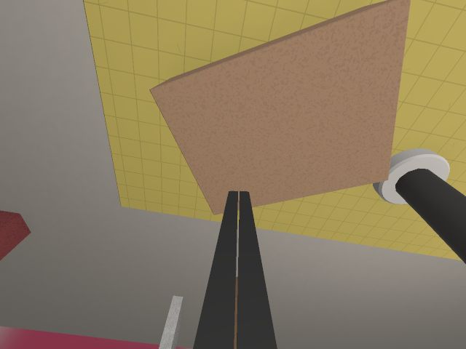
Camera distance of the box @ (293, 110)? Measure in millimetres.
191 mm
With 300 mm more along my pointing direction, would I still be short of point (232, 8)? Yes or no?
No
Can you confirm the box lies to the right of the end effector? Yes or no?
Yes
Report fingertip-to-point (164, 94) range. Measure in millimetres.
125 mm
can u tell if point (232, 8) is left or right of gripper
Left
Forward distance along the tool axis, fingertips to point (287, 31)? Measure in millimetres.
164 mm
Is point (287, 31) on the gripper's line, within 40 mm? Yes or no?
No
